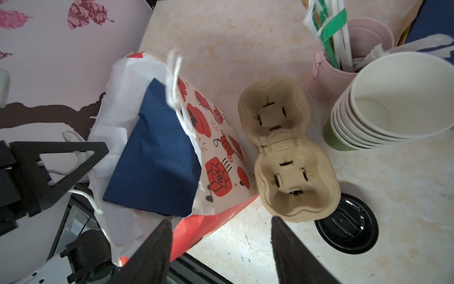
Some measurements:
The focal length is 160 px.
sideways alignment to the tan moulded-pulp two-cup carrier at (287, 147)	Right: 4 inches
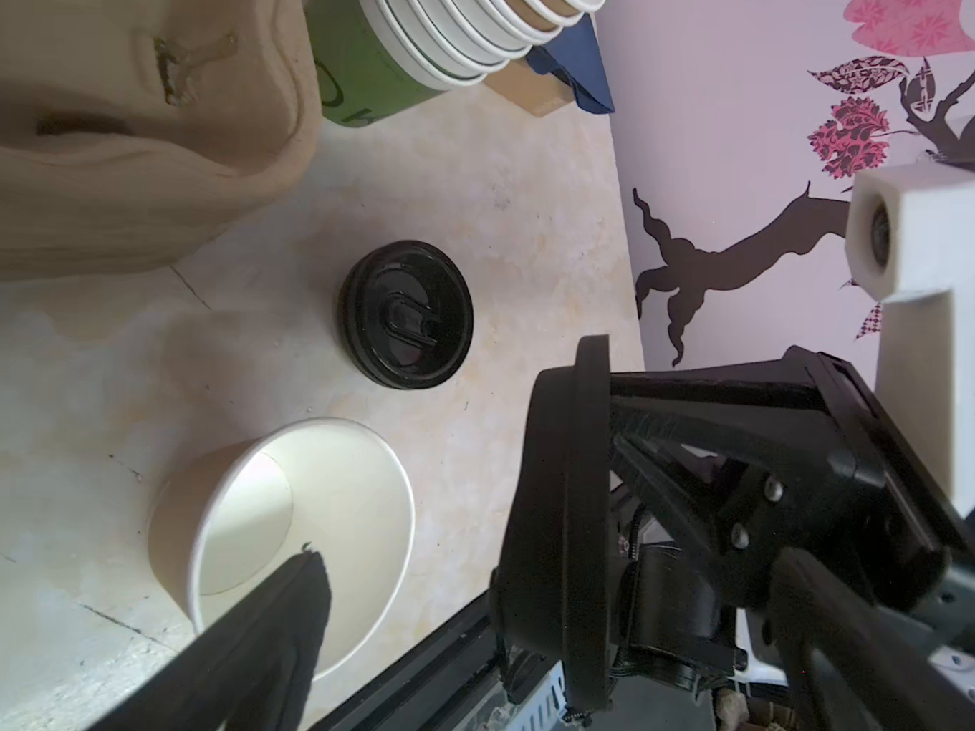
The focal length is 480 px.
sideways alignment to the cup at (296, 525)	Left: 5 inches
